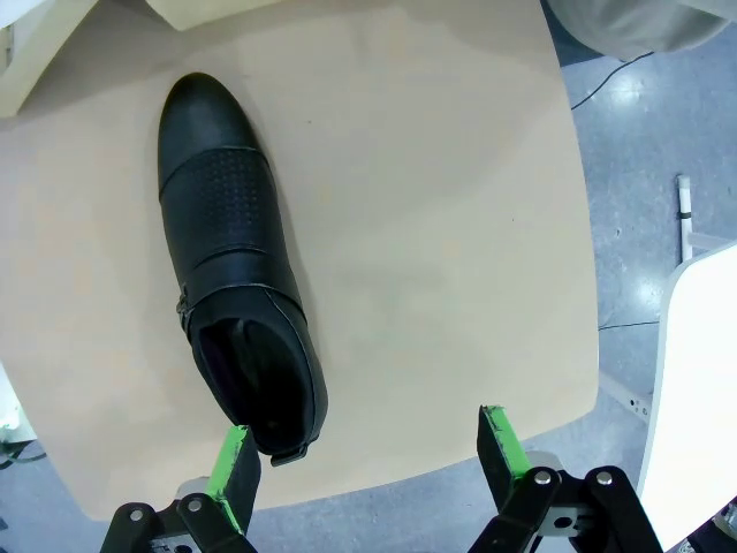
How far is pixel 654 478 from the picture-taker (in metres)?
0.437

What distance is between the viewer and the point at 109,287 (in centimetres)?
30.8

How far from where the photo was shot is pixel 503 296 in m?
0.344

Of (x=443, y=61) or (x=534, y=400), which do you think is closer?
(x=443, y=61)

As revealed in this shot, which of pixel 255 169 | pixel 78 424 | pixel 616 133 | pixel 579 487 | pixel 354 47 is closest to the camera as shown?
pixel 579 487

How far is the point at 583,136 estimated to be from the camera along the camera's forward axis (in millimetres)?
1195

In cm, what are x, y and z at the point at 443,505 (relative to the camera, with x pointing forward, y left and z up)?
(144.5, -29.3, -84.3)

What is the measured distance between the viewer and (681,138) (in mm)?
1225

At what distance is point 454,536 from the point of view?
1.490 m

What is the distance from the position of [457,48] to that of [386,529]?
1.610 m

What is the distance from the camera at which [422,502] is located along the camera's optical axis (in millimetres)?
1430

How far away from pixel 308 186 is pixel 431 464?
277 mm

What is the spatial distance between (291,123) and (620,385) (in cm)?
66.0

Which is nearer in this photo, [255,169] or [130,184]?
[255,169]

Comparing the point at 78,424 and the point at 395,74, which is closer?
the point at 395,74

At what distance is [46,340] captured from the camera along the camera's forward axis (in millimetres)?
311

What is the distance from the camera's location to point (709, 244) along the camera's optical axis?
1168mm

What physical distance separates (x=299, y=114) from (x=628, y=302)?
147.1 cm

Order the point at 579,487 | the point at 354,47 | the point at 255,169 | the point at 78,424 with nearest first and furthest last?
the point at 579,487, the point at 255,169, the point at 354,47, the point at 78,424

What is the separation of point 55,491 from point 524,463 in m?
2.101

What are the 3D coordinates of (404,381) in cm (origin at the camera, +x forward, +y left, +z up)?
(35.2, -3.2, -8.3)

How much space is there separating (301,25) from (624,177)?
135.8 centimetres

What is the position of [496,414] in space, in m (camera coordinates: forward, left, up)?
(0.127, -0.042, -0.042)
